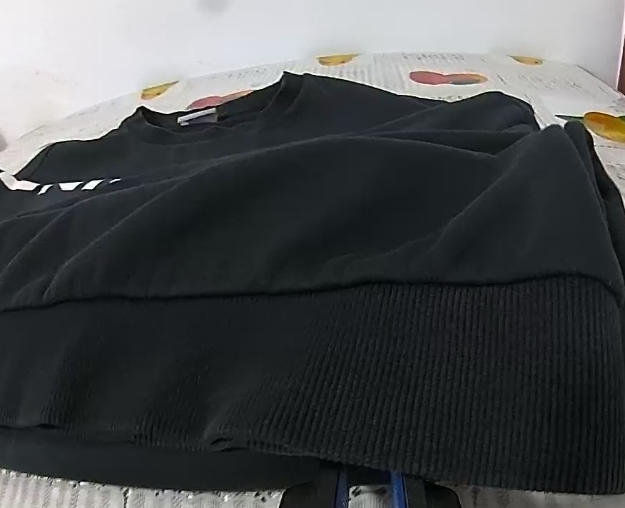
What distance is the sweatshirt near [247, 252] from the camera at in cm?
14.8 cm
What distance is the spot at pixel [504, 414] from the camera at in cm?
9.2 cm
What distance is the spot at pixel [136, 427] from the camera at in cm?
12.8 cm
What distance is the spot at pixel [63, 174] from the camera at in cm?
36.3 cm
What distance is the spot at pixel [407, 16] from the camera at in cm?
50.2 cm
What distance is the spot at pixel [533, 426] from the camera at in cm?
8.8 cm
